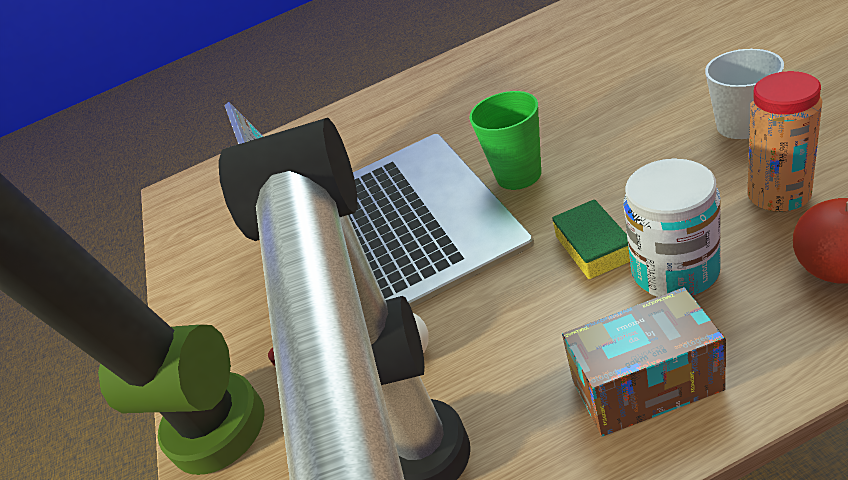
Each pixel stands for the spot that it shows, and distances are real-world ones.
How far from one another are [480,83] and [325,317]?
34.29 inches

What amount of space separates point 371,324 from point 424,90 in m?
0.752

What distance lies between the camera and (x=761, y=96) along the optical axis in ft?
2.210

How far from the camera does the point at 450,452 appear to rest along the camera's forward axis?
60.3 centimetres

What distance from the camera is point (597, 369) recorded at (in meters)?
0.576

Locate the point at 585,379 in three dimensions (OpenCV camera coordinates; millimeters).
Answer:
(138, 119, 579)

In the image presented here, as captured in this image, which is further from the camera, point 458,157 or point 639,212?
point 458,157

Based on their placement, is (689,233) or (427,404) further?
(689,233)

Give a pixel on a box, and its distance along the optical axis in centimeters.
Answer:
(646, 360), 56.9 centimeters

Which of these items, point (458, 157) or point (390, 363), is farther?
point (458, 157)

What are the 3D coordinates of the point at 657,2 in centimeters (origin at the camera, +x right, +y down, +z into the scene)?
(40.5, -41.1, 117.7)

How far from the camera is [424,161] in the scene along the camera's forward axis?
995 mm

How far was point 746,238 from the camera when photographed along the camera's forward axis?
734 millimetres

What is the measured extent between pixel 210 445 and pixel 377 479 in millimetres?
461

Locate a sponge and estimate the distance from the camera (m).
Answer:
(592, 238), 0.753 m

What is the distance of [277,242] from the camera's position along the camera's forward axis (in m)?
0.380

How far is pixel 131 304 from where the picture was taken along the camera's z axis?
0.592 m

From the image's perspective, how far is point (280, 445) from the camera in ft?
2.312

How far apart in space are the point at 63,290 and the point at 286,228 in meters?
0.256
